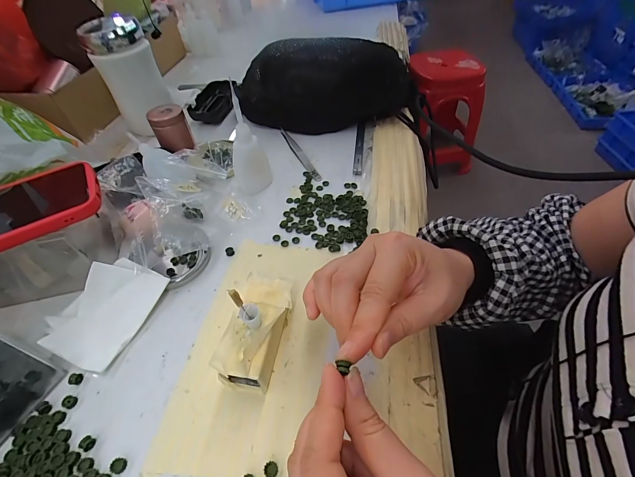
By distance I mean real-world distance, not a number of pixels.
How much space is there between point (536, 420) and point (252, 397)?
0.246 metres

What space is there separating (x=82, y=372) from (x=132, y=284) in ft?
0.248

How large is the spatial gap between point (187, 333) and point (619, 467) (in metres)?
0.293

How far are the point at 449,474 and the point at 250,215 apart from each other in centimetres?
27.8

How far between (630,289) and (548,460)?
5.76 inches

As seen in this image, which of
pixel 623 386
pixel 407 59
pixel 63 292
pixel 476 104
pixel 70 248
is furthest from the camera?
pixel 476 104

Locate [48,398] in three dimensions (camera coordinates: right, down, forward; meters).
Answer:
(-0.204, 0.121, 0.234)

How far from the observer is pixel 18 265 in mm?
262

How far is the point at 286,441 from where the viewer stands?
0.211 m

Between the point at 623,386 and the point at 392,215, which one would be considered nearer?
the point at 623,386

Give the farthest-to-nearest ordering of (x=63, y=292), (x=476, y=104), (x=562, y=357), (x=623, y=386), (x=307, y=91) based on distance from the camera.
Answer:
(x=476, y=104) > (x=307, y=91) > (x=63, y=292) > (x=562, y=357) > (x=623, y=386)

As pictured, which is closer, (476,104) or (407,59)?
(407,59)

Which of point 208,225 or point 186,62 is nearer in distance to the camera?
point 208,225

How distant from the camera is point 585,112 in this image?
1793mm

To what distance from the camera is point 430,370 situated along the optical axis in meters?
0.235

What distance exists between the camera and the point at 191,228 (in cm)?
33.5

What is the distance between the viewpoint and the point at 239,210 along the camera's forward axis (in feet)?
1.157

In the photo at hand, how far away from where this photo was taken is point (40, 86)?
42.9 cm

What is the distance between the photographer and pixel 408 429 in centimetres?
21.2

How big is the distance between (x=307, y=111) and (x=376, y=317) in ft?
1.248

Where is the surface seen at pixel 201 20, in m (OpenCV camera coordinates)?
(-0.250, -0.468, 0.663)

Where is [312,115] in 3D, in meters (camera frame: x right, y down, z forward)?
(-0.007, -0.190, 0.475)

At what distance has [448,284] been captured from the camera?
201mm
